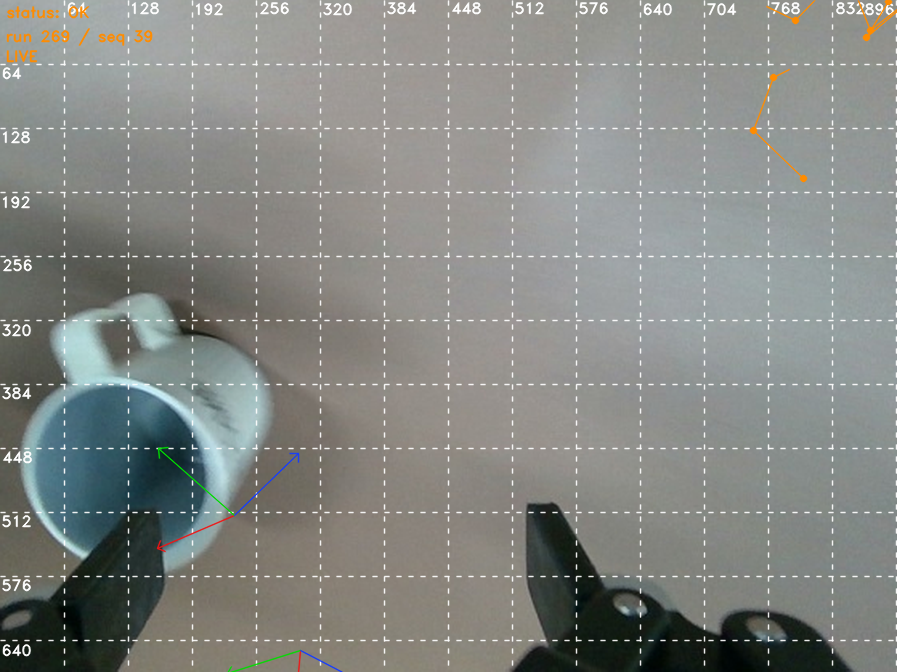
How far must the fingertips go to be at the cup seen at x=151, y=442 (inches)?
8.0

